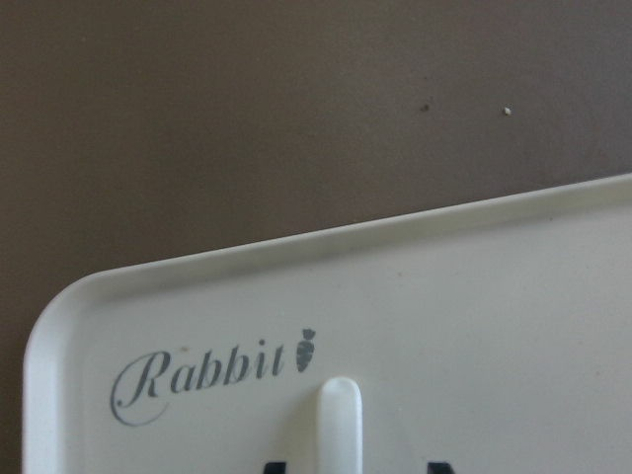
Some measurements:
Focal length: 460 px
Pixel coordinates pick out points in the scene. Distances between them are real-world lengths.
> If I drew a straight line from point (74,455) to point (437,178), how long would it be?
~19.1 cm
> distance camera point (499,190)
Close to 20.2 cm.
> How far from the camera would you say point (142,199) is?
I'd say 21.5 cm.
> What's the range from the camera to point (196,239)?
About 20.7 cm from the camera.
> What's the range from the camera to point (74,455)?
It's roughly 18.2 cm from the lens.
